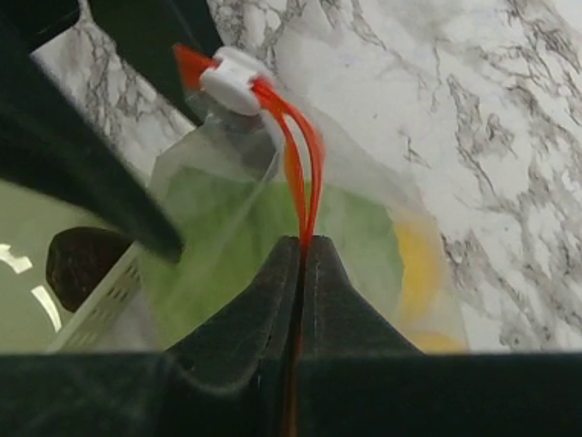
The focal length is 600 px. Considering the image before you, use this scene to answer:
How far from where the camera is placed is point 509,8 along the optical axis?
44.2 centimetres

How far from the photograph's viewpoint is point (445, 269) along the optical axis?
0.393 m

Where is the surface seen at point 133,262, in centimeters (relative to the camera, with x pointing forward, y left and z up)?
(31.7, 8.1, -2.2)

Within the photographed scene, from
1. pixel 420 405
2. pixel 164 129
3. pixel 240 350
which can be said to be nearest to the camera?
pixel 420 405

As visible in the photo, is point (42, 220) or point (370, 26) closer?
point (42, 220)

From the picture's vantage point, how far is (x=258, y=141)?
0.540 ft

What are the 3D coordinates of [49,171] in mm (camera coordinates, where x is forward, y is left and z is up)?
(155, 61, 12)

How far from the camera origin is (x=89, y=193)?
0.483 ft

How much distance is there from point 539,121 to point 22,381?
439 millimetres

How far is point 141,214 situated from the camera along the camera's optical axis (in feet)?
0.472

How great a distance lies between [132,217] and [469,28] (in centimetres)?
37.0

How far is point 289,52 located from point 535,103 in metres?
0.184

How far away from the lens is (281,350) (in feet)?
0.270

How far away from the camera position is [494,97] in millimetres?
424

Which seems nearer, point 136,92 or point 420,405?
point 420,405

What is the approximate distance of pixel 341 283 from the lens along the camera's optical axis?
4.35 inches

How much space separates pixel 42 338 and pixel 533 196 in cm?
33.2

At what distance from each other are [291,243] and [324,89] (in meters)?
0.304

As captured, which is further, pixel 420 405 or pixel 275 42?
pixel 275 42

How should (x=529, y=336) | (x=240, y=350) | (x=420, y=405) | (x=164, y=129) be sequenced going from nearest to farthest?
1. (x=420, y=405)
2. (x=240, y=350)
3. (x=529, y=336)
4. (x=164, y=129)

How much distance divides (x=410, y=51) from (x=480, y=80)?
0.184 feet

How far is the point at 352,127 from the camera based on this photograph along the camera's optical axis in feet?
1.371

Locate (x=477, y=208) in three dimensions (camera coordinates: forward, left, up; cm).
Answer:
(40.4, -12.8, 0.7)
